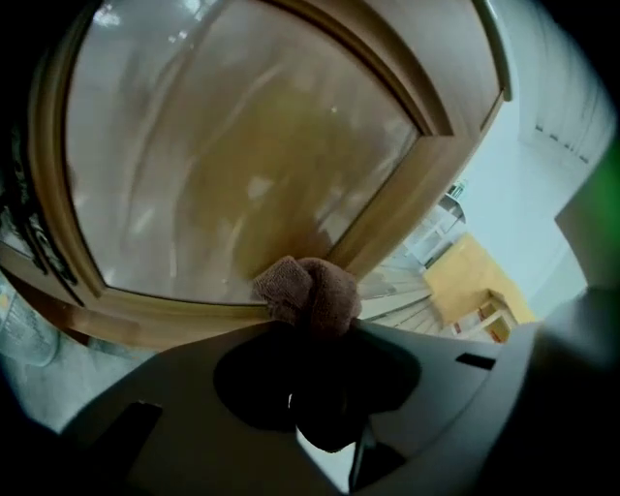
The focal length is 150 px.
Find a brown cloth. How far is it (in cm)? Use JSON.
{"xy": [313, 294], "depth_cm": 8.2}
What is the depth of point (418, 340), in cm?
4.9
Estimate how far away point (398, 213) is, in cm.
8.9
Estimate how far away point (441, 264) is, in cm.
149.8
